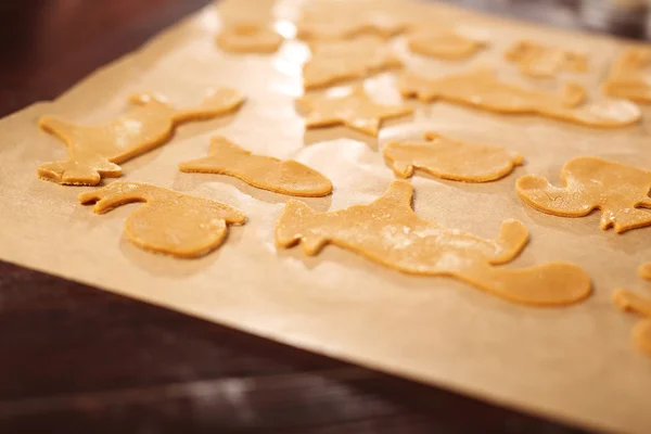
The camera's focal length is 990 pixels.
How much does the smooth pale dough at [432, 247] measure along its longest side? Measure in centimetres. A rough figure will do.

Looks like 13 centimetres.

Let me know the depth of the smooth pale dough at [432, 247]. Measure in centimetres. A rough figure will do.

Looks like 41 centimetres.

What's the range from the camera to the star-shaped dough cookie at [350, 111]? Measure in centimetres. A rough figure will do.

That's 51 centimetres.

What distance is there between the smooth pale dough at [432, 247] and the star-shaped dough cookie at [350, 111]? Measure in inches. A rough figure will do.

roughly 5 inches

